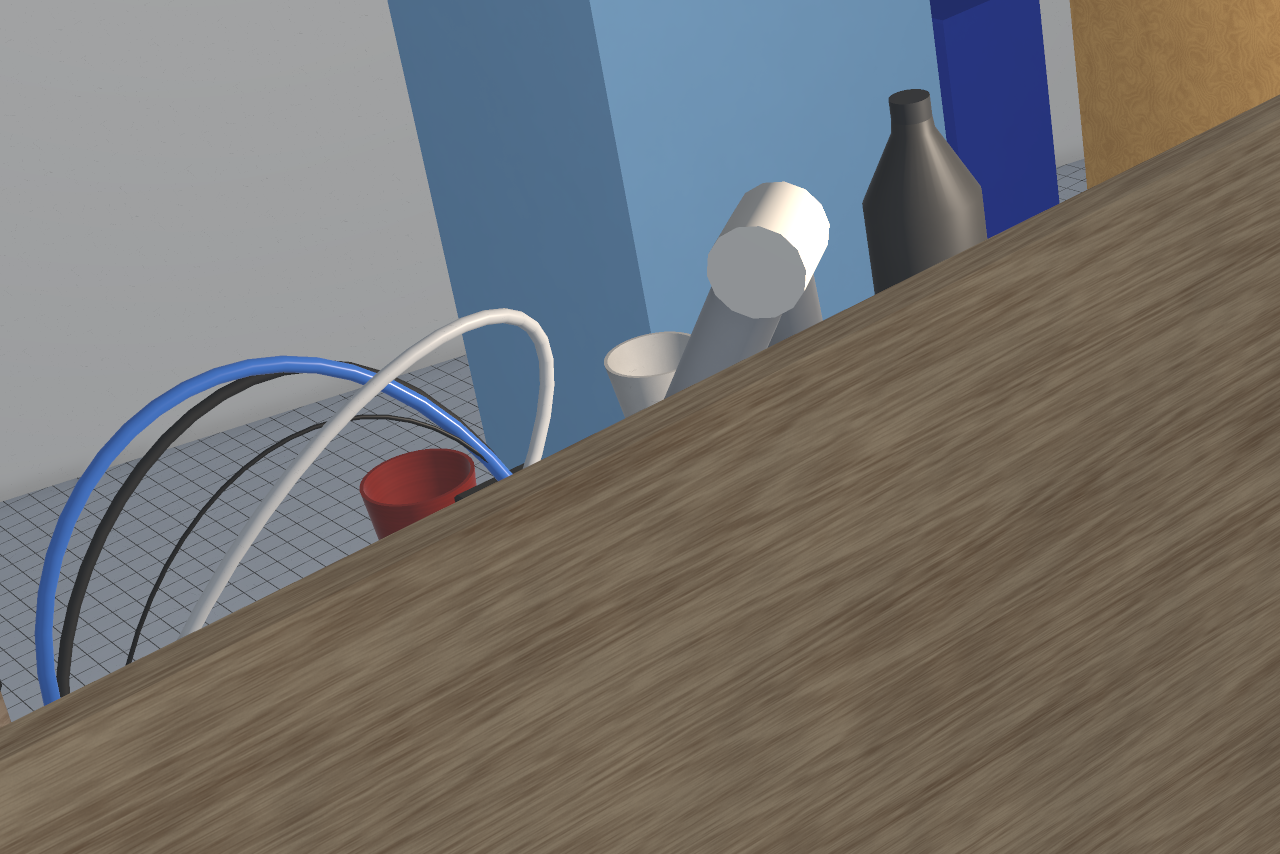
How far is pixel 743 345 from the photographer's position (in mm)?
1544

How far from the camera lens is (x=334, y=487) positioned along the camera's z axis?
4039 millimetres

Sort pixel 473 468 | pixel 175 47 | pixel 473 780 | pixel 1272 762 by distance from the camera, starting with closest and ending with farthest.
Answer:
pixel 473 780
pixel 1272 762
pixel 473 468
pixel 175 47

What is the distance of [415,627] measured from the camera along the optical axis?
915 millimetres

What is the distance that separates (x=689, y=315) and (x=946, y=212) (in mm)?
1368

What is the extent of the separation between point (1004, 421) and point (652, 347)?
99.6 cm

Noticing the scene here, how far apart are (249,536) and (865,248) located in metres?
1.81

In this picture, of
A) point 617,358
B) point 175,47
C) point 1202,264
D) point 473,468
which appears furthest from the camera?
point 175,47

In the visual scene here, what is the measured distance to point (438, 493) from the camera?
1.86 metres

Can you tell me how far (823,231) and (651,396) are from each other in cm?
48.2

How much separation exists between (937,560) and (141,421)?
665 millimetres

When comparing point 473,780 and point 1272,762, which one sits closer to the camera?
point 473,780

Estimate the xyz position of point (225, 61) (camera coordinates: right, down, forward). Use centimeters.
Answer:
(-68.2, -60.1, 405.8)

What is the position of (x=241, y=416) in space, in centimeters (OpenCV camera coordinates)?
(-69.5, -1.8, 430.4)

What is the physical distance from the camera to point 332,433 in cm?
161.0

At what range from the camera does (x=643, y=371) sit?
6.770 feet

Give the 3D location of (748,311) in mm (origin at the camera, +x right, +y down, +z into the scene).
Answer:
(67, -71, 1518)

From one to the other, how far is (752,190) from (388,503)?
0.45 meters

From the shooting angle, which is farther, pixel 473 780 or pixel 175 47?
pixel 175 47

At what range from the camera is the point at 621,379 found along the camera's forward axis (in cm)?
199.9

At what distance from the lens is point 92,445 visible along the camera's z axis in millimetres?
4225

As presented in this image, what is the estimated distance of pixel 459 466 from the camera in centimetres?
184.1

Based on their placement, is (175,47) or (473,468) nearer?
(473,468)
